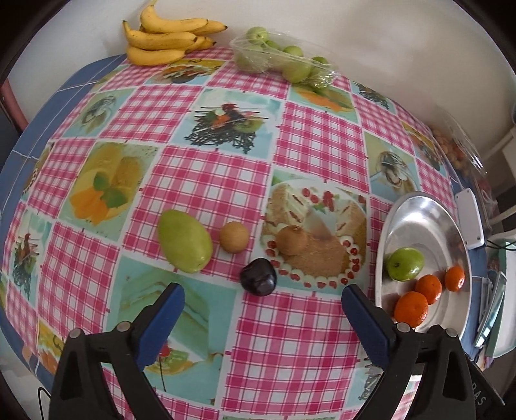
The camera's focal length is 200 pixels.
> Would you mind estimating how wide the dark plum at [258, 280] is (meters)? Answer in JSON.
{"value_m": 0.028}
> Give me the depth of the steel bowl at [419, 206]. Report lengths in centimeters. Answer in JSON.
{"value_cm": 19.5}
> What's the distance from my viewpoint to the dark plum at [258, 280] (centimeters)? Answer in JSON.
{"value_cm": 14.2}
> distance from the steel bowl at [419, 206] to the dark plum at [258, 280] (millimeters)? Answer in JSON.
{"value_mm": 222}
